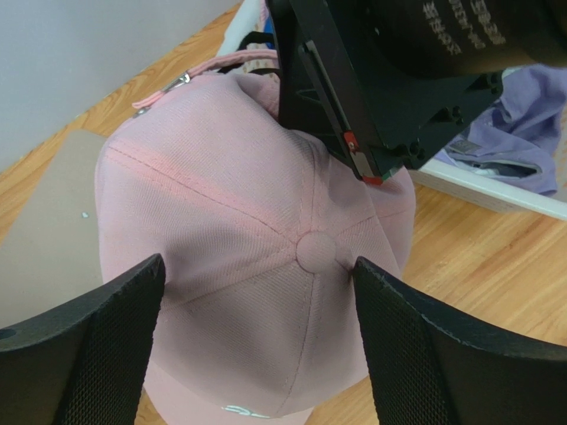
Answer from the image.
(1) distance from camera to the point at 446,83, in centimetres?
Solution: 11.6
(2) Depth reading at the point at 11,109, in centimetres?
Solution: 40.9
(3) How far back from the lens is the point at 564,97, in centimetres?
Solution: 36.2
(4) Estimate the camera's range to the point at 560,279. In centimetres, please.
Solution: 37.3
